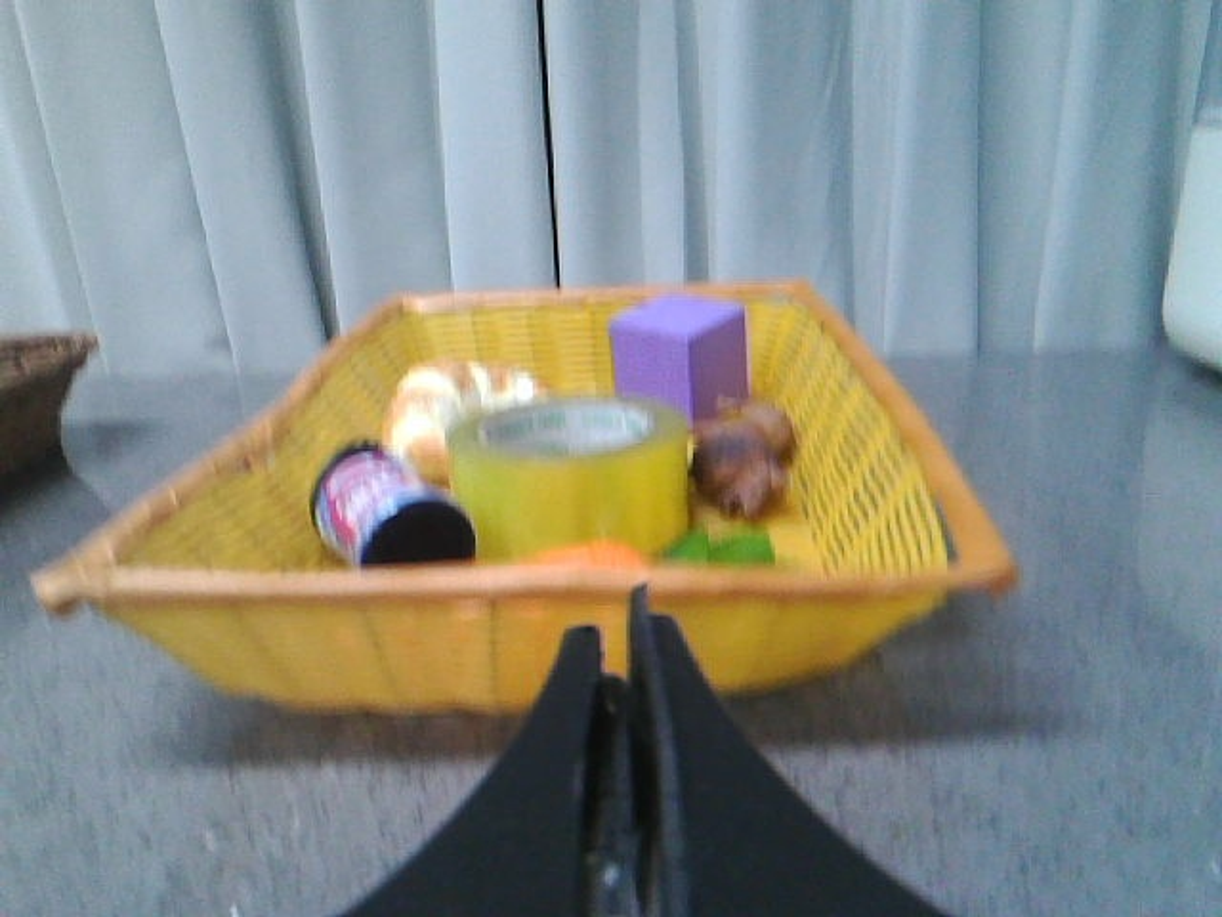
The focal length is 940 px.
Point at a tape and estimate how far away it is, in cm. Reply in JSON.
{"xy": [554, 472], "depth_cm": 38.3}
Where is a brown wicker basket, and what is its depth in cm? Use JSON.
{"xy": [41, 363], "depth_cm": 55.8}
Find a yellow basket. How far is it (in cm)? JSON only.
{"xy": [243, 558], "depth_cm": 36.7}
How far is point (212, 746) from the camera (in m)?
0.315
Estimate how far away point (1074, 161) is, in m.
0.697
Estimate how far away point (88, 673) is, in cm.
36.1
